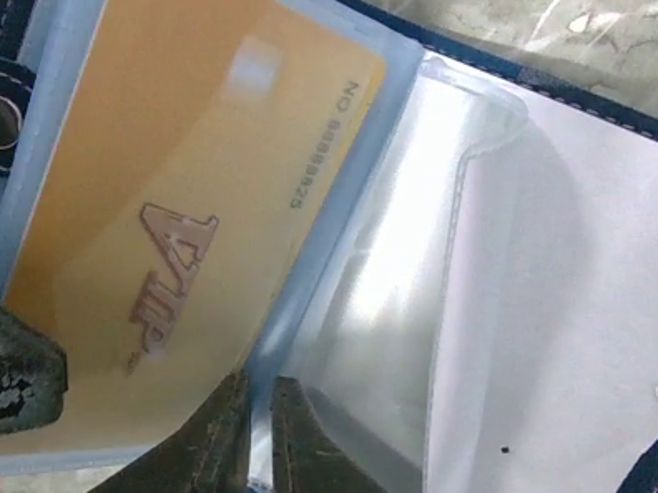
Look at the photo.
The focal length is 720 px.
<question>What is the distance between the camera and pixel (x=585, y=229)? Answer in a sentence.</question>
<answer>From the viewpoint of this photo, pixel (x=585, y=229) is 13.4 cm away.</answer>
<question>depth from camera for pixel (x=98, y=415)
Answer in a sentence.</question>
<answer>The distance between the lens and pixel (x=98, y=415) is 14.2 cm.</answer>
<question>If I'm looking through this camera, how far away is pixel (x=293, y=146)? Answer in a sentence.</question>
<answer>The picture puts pixel (x=293, y=146) at a depth of 14.2 cm.</answer>
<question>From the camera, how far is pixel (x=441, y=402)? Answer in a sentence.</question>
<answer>Pixel (x=441, y=402) has a depth from the camera of 14.6 cm.</answer>
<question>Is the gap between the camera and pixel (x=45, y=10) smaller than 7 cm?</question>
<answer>no</answer>
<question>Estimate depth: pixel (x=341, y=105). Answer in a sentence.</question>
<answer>Seen from the camera, pixel (x=341, y=105) lies at a depth of 14.2 cm.</answer>
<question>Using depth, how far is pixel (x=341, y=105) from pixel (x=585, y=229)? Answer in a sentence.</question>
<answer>The actual distance between pixel (x=341, y=105) and pixel (x=585, y=229) is close to 5.1 cm.</answer>
